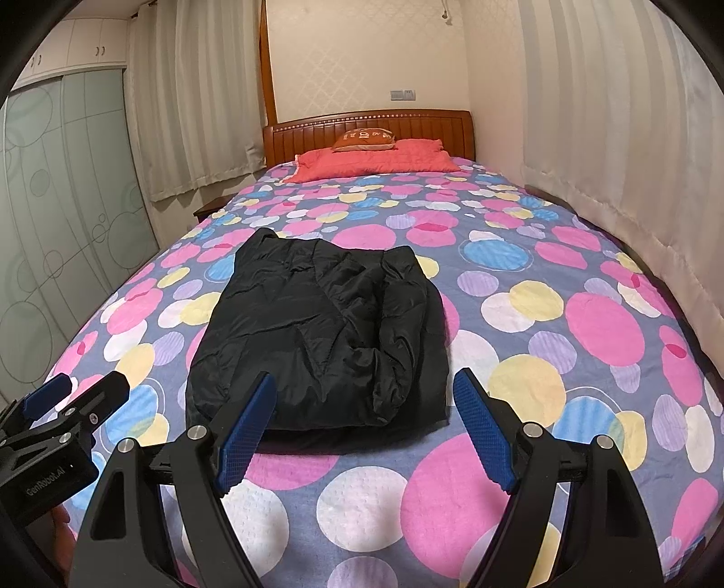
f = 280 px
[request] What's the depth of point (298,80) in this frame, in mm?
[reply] Point (298,80) lies at roughly 1428 millimeters from the camera.
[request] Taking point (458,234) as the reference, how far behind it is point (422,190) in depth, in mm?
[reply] The extra depth of point (422,190) over point (458,234) is 345 millimeters.
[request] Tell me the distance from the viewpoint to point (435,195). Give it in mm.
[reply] Point (435,195) appears at a camera distance of 910 millimeters.
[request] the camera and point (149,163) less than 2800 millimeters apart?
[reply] yes
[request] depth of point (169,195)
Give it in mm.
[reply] The depth of point (169,195) is 1793 millimeters.
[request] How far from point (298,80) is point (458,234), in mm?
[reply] The real-world distance between point (458,234) and point (298,80) is approximately 1739 millimeters.
